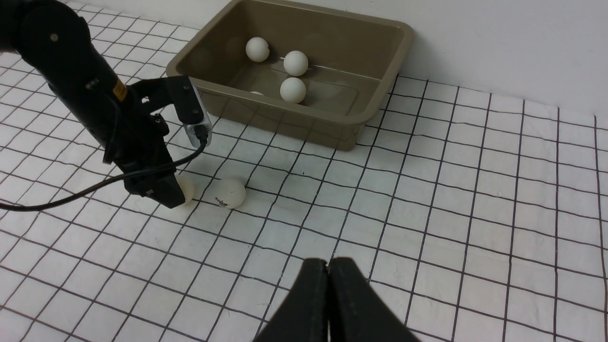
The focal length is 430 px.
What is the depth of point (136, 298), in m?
0.482
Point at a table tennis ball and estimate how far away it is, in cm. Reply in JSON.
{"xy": [256, 48], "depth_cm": 72.0}
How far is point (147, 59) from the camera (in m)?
0.774
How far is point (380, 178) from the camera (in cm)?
57.0
